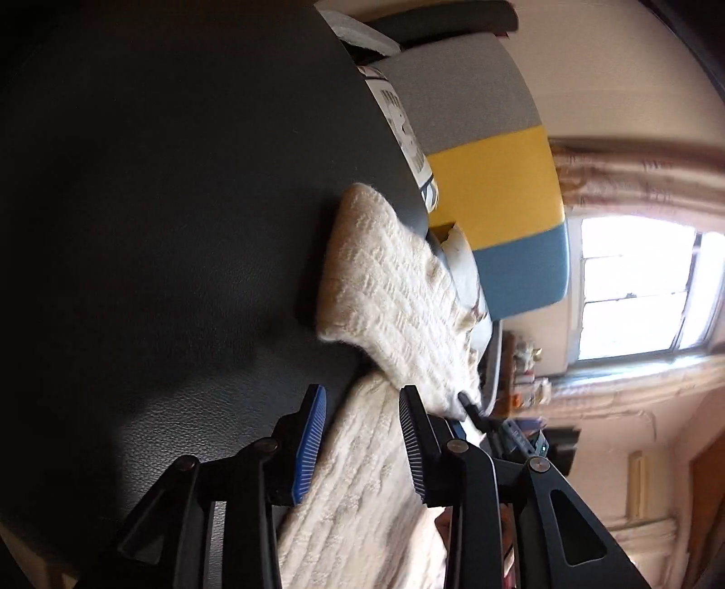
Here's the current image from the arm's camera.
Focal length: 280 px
What depth does the camera see the dark bench at column 172, row 218 at in metres? Roughly is fine. Reply in plain English.
The depth is 0.10m.
What depth does the camera see the point at column 221, row 169 at in metres? Roughly is fine. Reply in plain English.
The depth is 0.12m.
What depth does the camera see the striped chair at column 494, row 181 at in metres? Roughly is fine. Reply in plain English.
The depth is 0.77m.
What depth does the camera see the point at column 476, row 112 at in metres? Roughly is fine. Reply in plain English.
The depth is 0.63m.
What depth does the camera see the point at column 527, row 257 at in metres? Roughly is fine. Reply in plain English.
The depth is 0.91m.
What depth does the camera see the point at column 330, row 296 at in metres? Roughly is fine. Reply in plain English.
The depth is 0.17m.
Report the point-to-point distance between the striped chair at column 494, row 181 and the point at column 382, row 387. (in metres) Roughly is fine. Reply in plain English.
Just about 0.86m.
Along the optical axis, what's the offset from the point at column 340, row 239 to the point at column 382, row 387 in metres? Roughly is fine. Reply in plain English.
0.04m behind.
